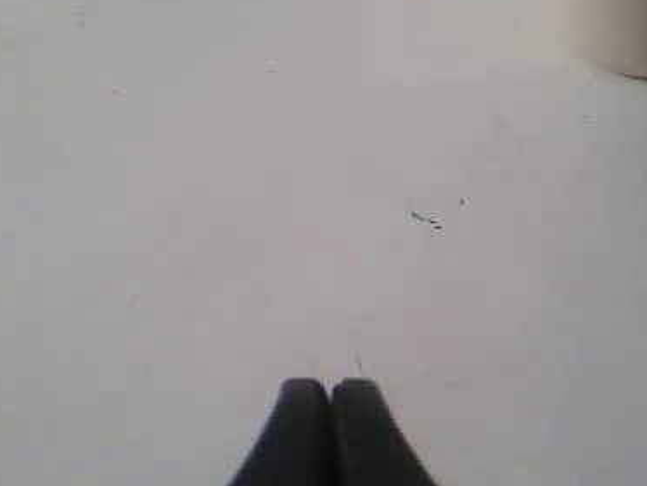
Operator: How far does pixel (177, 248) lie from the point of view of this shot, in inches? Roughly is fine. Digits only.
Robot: 13
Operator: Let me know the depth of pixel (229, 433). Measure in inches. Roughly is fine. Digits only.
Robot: 11
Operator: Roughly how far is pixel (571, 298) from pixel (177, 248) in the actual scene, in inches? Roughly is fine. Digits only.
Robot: 6
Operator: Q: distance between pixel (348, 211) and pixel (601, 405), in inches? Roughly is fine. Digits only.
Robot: 5
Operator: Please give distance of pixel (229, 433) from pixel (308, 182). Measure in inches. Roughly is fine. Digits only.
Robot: 5
